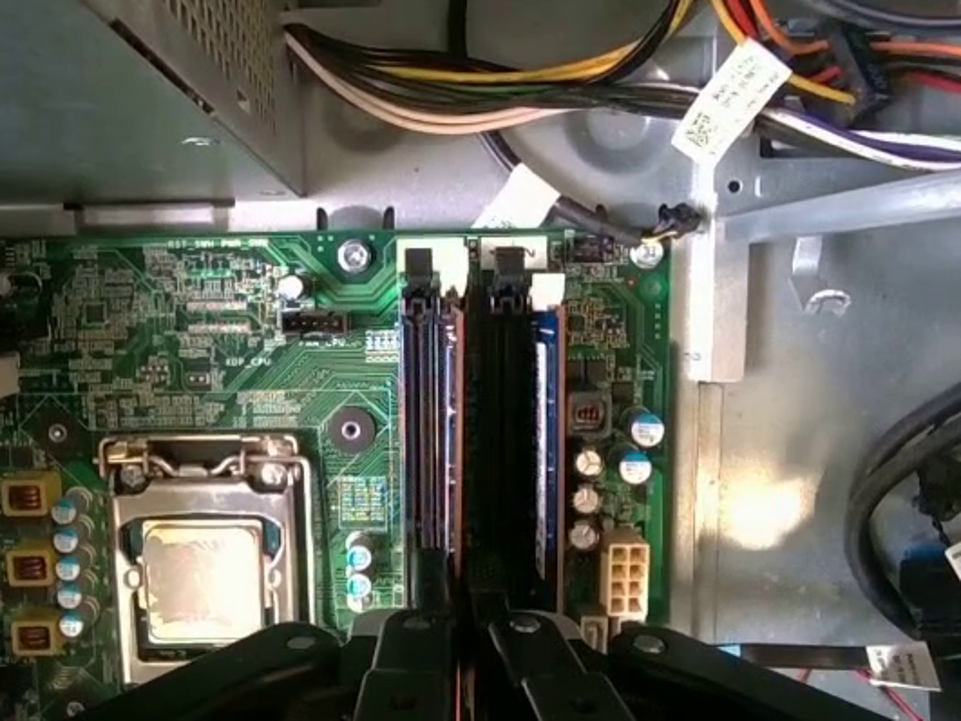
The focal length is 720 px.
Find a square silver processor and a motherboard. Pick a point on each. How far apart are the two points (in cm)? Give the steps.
Square silver processor: at (203, 593), depth ≈ 18.1 cm
Motherboard: at (111, 455), depth ≈ 17.8 cm
Difference across the image ≈ 4.2 cm
Depth difference = 18.1 - 17.8 = 0.3 cm
Total distance = √(difference across the image² + depth difference²) = √(4.2² + 0.3²) = 4.2 cm
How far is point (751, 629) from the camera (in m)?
0.204
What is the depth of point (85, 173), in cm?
13.9
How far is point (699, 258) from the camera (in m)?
0.183
